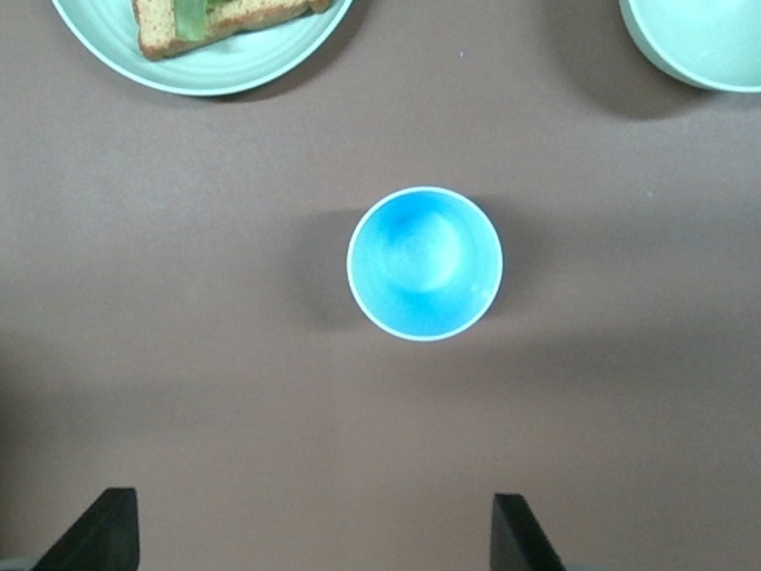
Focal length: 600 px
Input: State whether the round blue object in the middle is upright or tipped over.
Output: Upright
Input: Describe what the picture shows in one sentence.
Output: Seen from above, a blue cup stands on a plain brownish-grey surface, with part of a pale green plate holding bread and something green at the top left, part of a pale green bowl at the top right, and two dark gripper fingers at the bottom edge.
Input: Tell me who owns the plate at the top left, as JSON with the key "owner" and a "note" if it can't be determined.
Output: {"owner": null, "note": "The photo can't show who owns the plate."}
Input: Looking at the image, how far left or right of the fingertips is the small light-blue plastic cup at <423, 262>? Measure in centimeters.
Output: The left/right displacement of the small light-blue plastic cup at <423, 262> relative to the tool tip is 5.3cm right.
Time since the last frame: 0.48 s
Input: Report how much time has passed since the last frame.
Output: 0.48 s have passed since the last frame.
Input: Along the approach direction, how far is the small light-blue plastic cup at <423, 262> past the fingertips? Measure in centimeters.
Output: The approach depth from the fingertips to the small light-blue plastic cup at <423, 262> is about 22.2cm.
